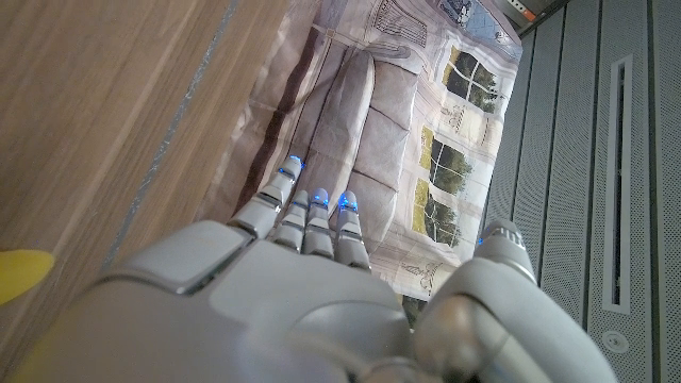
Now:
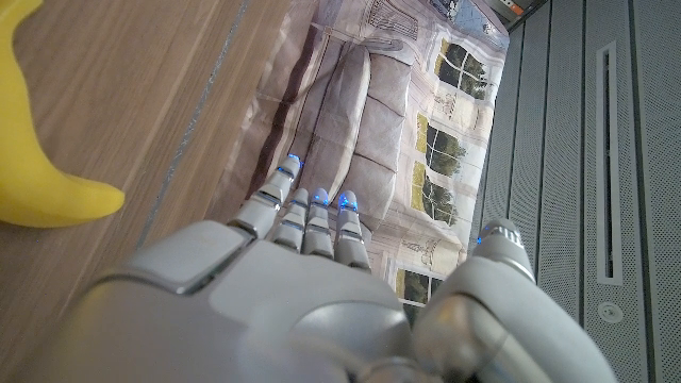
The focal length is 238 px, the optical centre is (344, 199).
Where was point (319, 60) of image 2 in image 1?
[319, 65]
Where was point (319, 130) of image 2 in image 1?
[316, 143]
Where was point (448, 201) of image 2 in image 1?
[451, 221]
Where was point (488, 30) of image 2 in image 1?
[501, 38]
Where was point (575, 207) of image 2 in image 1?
[581, 227]
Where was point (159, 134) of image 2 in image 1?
[115, 166]
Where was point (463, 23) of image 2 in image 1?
[474, 31]
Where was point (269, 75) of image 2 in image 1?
[264, 80]
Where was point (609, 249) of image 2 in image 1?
[616, 273]
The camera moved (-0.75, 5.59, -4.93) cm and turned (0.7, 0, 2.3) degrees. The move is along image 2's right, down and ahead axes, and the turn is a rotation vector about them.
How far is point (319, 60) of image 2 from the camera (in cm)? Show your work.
Match in image 1: (319, 65)
Lens distortion: small, but non-square pixels can throw off triangulation
Estimated depth ≈ 74.7 cm
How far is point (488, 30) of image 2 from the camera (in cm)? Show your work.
Match in image 1: (501, 38)
Lens distortion: small, but non-square pixels can throw off triangulation
Estimated depth ≈ 102.6 cm
